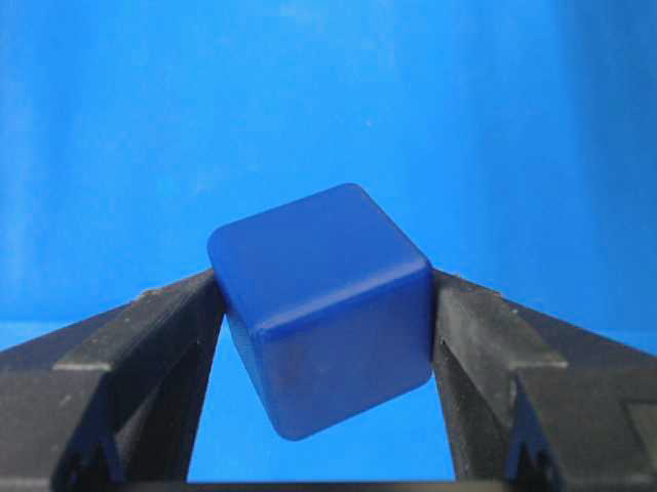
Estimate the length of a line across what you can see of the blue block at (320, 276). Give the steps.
True span ≈ 5.0 cm
Edge pixels: (289, 203), (376, 405)
Apparent span = √((376 − 289)² + (405 − 203)²) = 220 px
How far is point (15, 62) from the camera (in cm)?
40.0
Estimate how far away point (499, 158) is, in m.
0.46
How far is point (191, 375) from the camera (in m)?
0.13
